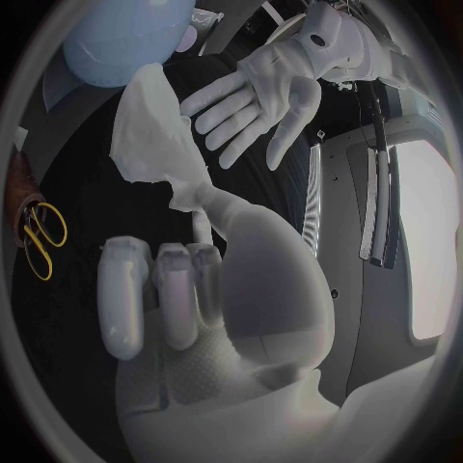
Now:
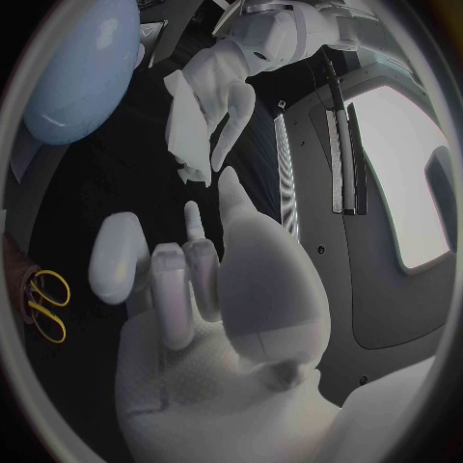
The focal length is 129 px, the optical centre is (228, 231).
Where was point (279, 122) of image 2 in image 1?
[315, 152]
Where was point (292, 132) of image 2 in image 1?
[327, 165]
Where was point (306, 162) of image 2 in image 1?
[336, 199]
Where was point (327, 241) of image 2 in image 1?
[342, 287]
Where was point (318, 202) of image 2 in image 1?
[341, 243]
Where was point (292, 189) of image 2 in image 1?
[317, 221]
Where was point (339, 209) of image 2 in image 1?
[365, 256]
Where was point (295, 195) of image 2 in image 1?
[319, 228]
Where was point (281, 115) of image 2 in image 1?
[318, 145]
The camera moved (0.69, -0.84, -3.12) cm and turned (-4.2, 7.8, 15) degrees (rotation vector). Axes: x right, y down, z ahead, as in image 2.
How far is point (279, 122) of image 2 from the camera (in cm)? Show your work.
In image 1: (315, 152)
Lens distortion: too large to triangulate
Depth ≈ 213.0 cm
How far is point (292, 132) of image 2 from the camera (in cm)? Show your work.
In image 1: (327, 165)
Lens distortion: too large to triangulate
Depth ≈ 181.5 cm
